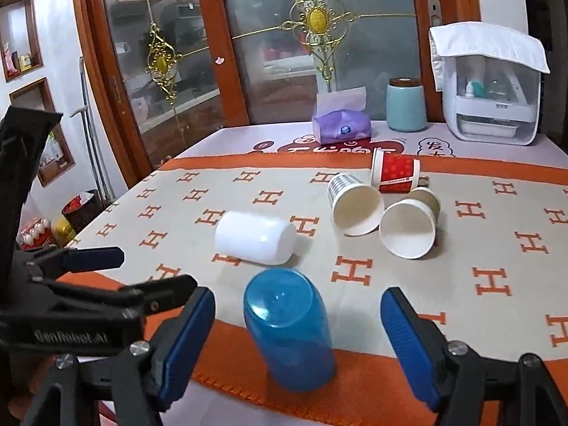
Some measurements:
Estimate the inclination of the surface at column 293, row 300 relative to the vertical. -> About 84 deg
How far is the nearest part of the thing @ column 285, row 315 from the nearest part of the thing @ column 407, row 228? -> About 15.8 centimetres
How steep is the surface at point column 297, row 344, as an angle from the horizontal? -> About 77 deg
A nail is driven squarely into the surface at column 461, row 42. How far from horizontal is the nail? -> About 40 deg
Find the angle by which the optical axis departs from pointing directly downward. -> About 57 deg
